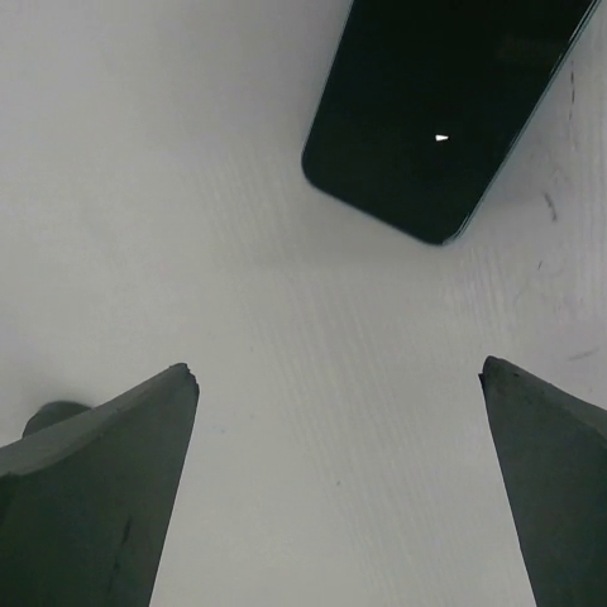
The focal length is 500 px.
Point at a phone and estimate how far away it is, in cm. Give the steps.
Location: (443, 113)
Edge pixels: (342, 38), (522, 128)
Apparent span = √((522 - 342)² + (128 - 38)²) = 201 px
True span ≈ 7.0 cm
Distance from the camera = focal length · true span / apparent span = 500 · 7.0 / 201 = 17.4 cm
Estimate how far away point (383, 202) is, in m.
0.20
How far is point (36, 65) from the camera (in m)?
0.22
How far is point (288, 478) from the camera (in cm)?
31.1
